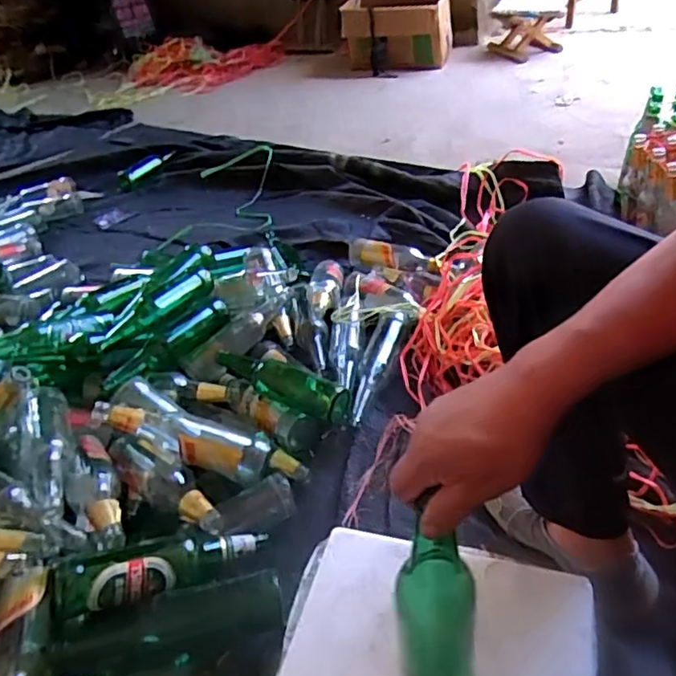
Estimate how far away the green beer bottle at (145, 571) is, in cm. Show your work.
Edge pixels: (51, 583), (265, 541)
Real span ≈ 28.3 cm
Span in pixels = √((265 - 51)² + (583 - 541)²) = 218 px
Focal length ≈ 570 px
Depth = focal length × real span / span in pixels = 570 × 28.3 / 218 = 74.0 cm
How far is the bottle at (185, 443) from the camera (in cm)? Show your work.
Edge pixels: (92, 412), (264, 469)
Real span ≈ 28.0 cm
Span in pixels = √((264 - 92)² + (469 - 412)²) = 181 px
Depth = focal length × real span / span in pixels = 570 × 28.0 / 181 = 88.2 cm
